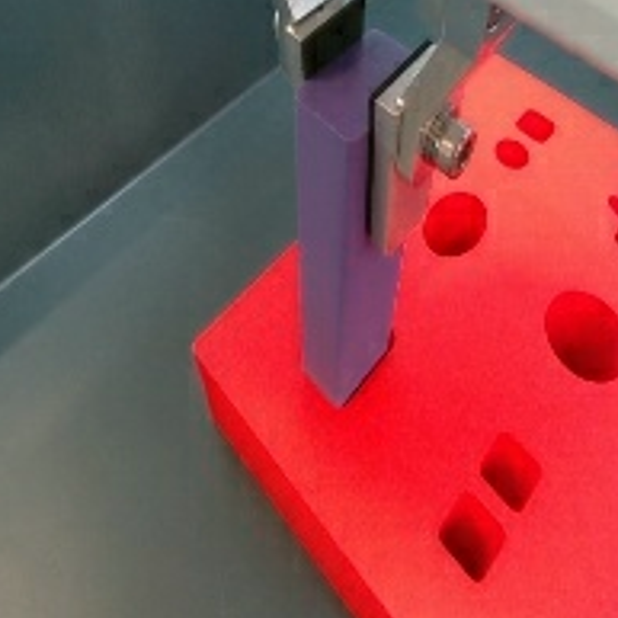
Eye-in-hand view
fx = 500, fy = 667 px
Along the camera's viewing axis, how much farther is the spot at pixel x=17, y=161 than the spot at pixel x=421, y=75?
0.168 metres
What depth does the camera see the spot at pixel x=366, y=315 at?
0.174 metres
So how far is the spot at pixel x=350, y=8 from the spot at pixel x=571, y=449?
0.143 metres
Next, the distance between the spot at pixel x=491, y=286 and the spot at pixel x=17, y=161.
0.252 metres
